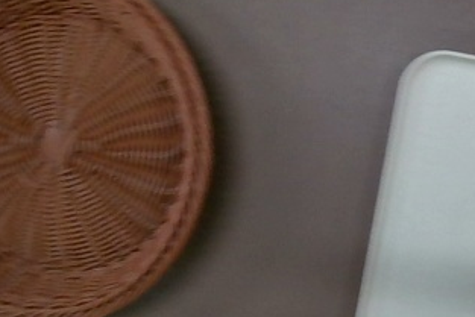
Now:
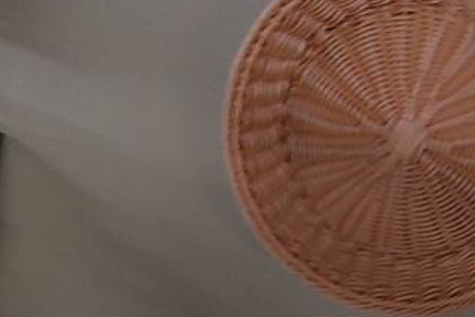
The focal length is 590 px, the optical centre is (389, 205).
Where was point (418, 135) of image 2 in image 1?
[67, 139]
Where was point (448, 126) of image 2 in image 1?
[96, 125]
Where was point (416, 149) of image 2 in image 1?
[68, 153]
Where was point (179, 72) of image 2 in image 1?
out of view
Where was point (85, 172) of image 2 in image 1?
out of view
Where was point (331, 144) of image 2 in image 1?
out of view
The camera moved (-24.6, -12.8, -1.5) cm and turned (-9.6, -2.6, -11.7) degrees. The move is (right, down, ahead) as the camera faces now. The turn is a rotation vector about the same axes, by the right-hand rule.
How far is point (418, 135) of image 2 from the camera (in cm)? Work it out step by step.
Same point in image 1: (67, 139)
Lens distortion: small
With the camera's turn undone = (67, 139) rotated by (9.6, 2.6, 11.7) degrees = (118, -24)
Disparity in x = 118 − 418 = -300 px
Pixels from centre = 118 − 389 = -271 px
Depth = (focal length × move right − pixels from centre × move ahead) / disparity = (590 × (-24.6) − (-271) × (-1.5)) / (-300) = (-14514 − 406.5) / (-300) = -14920.5 / (-300) = 49.7 cm
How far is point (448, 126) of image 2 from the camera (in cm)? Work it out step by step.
Same point in image 1: (96, 125)
Lens distortion: small
With the camera's turn undone = (96, 125) rotated by (9.6, 2.6, 11.7) degrees = (149, -33)
Disparity in x = 149 − 448 = -299 px
Pixels from centre = 149 − 389 = -240 px
Depth = (focal length × move right − pixels from centre × move ahead) / disparity = (590 × (-24.6) − (-240) × (-1.5)) / (-299) = (-14514 − 360) / (-299) = -14874 / (-299) = 49.7 cm
